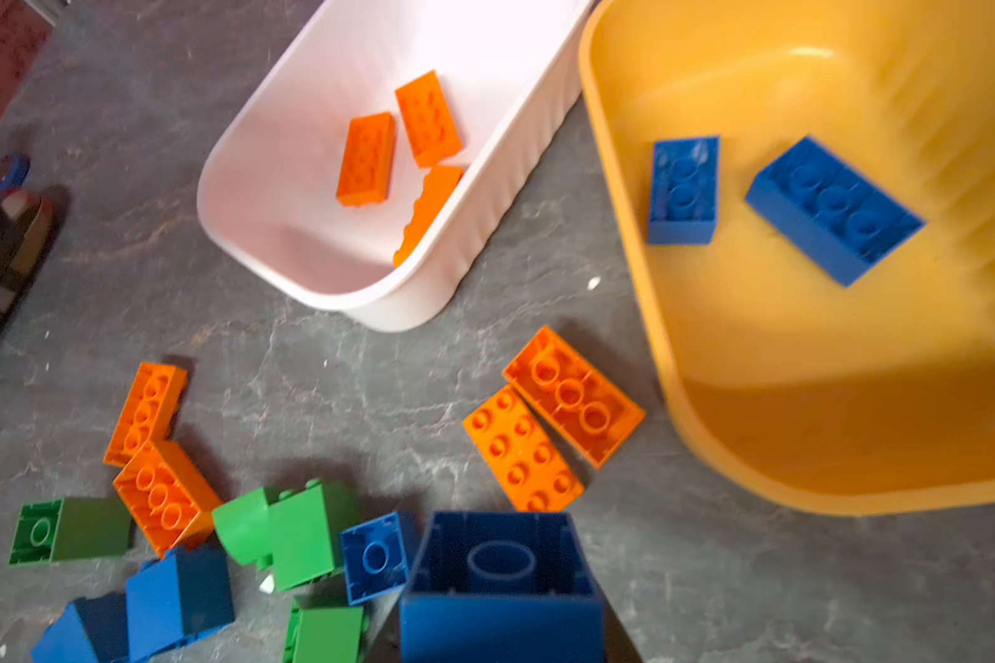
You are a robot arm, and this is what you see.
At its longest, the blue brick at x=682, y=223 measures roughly 5.2 cm.
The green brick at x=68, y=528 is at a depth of 23.2 cm.
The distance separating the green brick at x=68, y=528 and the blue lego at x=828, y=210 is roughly 41.9 cm.
